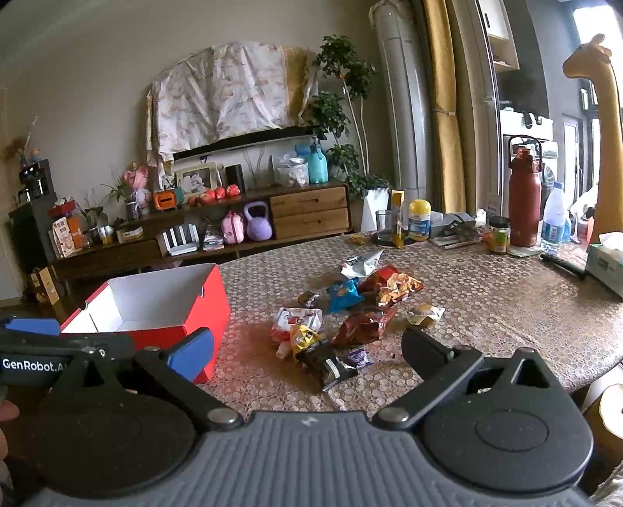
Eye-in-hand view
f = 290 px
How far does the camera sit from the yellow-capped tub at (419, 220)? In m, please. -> 0.75 metres
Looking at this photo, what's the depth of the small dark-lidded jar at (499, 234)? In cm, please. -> 62 centimetres
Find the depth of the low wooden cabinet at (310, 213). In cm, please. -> 192 centimetres
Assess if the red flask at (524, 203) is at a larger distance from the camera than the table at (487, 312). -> Yes
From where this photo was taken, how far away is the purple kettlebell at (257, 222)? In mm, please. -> 1916 millimetres
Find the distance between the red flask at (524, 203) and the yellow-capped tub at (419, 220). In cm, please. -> 31 centimetres
